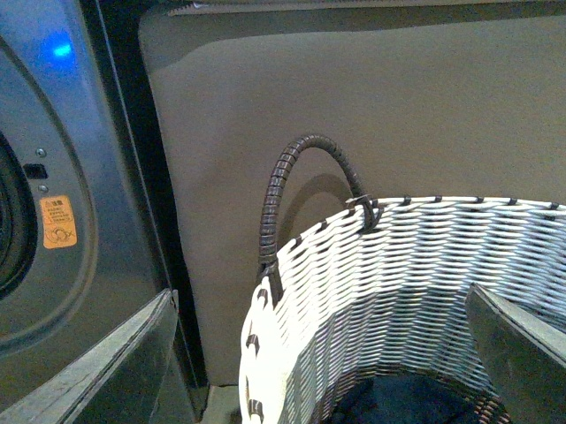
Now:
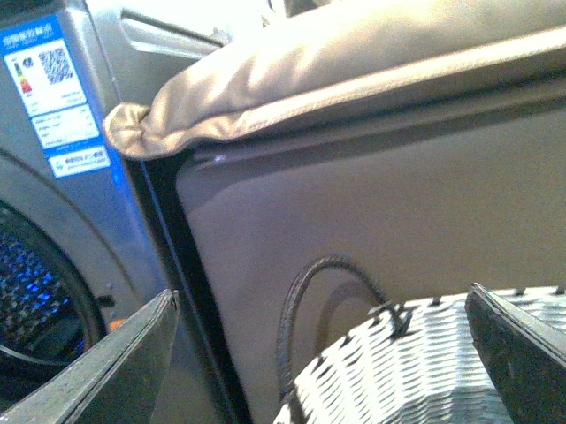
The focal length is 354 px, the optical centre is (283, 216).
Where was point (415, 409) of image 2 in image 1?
[364, 304]
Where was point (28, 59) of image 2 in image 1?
out of view
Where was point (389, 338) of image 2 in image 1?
[358, 232]
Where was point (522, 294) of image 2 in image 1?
[481, 202]
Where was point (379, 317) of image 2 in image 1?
[354, 209]
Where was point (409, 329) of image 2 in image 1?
[377, 226]
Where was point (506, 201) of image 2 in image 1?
[490, 103]
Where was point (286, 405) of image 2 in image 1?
[266, 277]
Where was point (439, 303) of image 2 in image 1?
[408, 203]
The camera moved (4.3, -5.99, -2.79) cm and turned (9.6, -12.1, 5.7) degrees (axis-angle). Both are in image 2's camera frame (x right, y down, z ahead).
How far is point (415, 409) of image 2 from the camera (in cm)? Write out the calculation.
Match in image 1: (364, 304)
Lens distortion: small
Corrected for the turn = (364, 304) rotated by (-9.6, 12.1, -5.7) degrees = (469, 367)
Shift in x = 469 - 415 = 54 px
Pixels from centre = 469 - 283 = 186 px
Depth = (focal length * move right - pixels from centre * move ahead) / shift = (354 * 4.3 - 186 * (-2.79)) / 54 = (1522.2 - (-518.94)) / 54 = 2041.14 / 54 = 37.8 cm
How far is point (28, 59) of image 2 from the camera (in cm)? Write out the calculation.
Match in image 1: out of view, so can't triangulate
Depth ≈ 30.6 cm
